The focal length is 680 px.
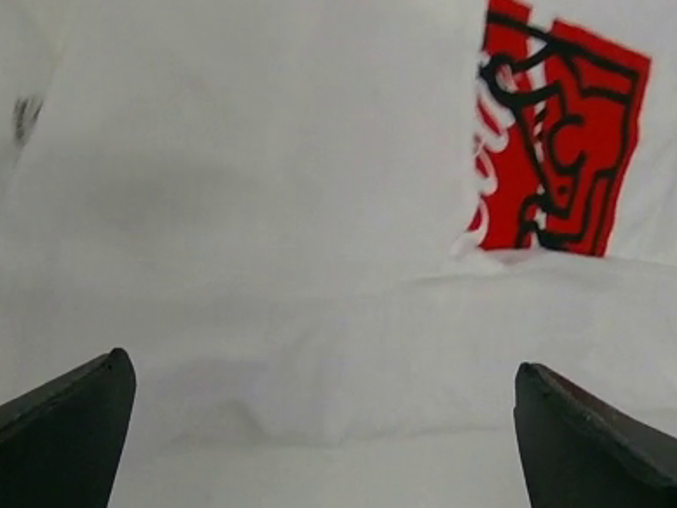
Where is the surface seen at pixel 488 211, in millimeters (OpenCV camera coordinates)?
(87, -24, 395)

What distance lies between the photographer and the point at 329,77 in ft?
1.048

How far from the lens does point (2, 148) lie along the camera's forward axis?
0.252 meters

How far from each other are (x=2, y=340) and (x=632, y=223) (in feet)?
1.329

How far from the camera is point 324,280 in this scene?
34.2cm

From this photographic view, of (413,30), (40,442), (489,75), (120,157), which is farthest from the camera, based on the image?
(489,75)

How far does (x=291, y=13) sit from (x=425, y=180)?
111 millimetres

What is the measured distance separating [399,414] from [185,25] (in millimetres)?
237

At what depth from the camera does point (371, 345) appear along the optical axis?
0.369 meters

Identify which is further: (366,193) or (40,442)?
(366,193)

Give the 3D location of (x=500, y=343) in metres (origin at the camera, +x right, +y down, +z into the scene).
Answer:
(0.102, 0.057, 0.426)

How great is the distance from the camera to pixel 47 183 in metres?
0.263

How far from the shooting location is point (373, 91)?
0.334 meters

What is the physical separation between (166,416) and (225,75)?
0.155 m

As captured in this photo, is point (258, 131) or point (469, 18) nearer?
point (258, 131)

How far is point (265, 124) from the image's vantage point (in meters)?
0.306

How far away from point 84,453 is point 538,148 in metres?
0.346

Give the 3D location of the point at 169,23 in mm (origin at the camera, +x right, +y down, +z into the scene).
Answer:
(-67, -91, 276)

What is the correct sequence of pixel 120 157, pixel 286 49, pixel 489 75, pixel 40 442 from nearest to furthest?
pixel 40 442 < pixel 120 157 < pixel 286 49 < pixel 489 75

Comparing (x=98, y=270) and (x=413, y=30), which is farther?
(x=413, y=30)

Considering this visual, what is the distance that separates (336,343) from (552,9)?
22.5 cm

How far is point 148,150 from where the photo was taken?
281 mm

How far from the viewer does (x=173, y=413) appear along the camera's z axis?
1.026ft
